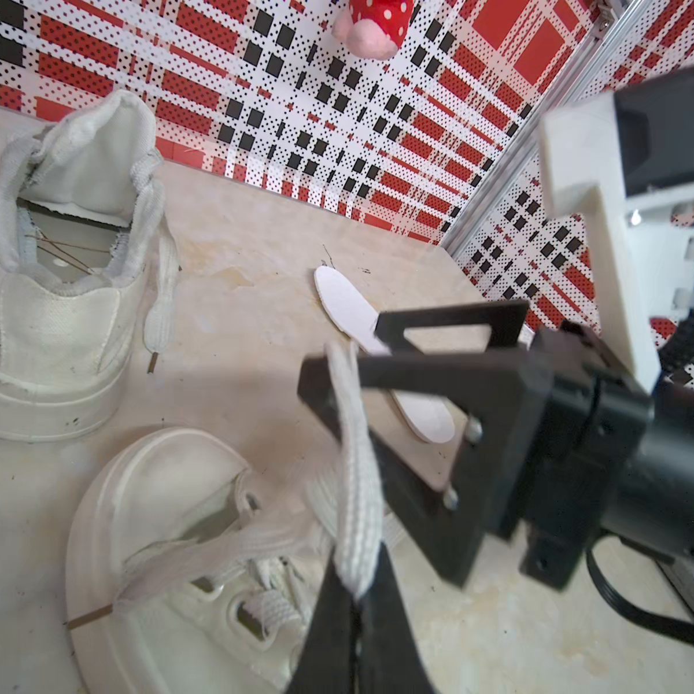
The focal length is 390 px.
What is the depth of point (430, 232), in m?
0.822
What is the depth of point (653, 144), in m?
0.115
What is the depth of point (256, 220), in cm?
49.5
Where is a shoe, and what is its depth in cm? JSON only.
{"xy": [77, 196], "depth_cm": 27.9}
